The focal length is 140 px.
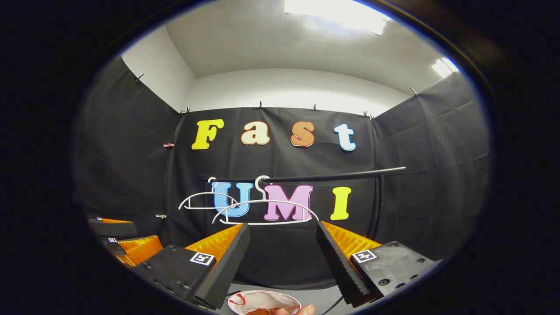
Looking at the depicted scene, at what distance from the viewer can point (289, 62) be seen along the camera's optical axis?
181.3cm

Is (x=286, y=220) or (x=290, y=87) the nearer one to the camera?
(x=286, y=220)

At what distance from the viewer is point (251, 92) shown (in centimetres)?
165.8

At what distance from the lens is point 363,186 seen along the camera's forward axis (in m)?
1.026

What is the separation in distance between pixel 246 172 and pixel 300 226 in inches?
23.38

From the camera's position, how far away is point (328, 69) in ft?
6.246

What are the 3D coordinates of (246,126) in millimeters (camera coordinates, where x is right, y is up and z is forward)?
(-284, 327, 1117)

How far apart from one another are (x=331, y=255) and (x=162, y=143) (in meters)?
1.423

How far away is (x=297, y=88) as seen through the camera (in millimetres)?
1708

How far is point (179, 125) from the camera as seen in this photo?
3.425 feet

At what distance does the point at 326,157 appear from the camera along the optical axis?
1.083 meters

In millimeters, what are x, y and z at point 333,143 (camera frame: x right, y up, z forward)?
(448, 169, 1130)

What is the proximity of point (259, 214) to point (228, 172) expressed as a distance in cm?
41.6

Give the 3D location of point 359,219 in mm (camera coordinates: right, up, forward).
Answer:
(649, -547, 940)

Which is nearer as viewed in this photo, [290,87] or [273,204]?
[273,204]

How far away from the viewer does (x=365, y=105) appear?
1704 mm

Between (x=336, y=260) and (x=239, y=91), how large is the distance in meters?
2.072

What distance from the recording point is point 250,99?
63.88 inches

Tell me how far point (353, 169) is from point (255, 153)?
2.689 feet

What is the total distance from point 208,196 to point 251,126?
2.397 ft

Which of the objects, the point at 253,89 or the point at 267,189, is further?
the point at 253,89
